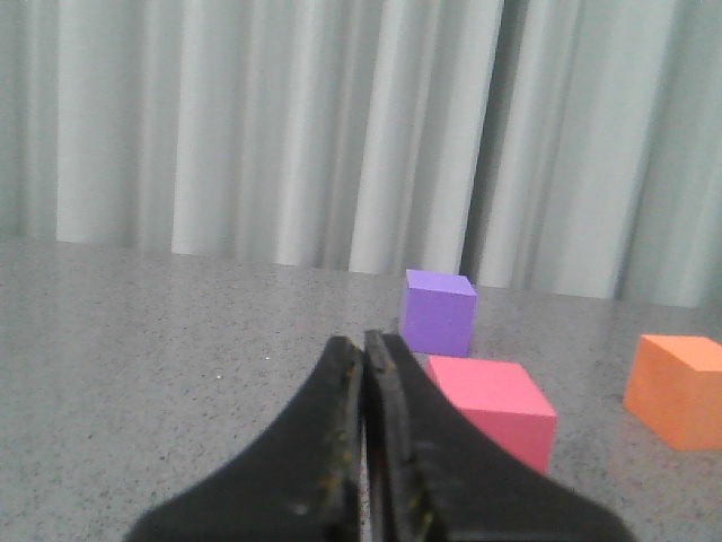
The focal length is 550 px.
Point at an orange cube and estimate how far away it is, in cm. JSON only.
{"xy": [672, 394], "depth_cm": 40.4}
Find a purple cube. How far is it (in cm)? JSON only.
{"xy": [440, 299], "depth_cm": 49.2}
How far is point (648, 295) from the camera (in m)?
0.783
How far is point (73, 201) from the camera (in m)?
0.699
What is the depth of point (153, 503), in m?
0.285
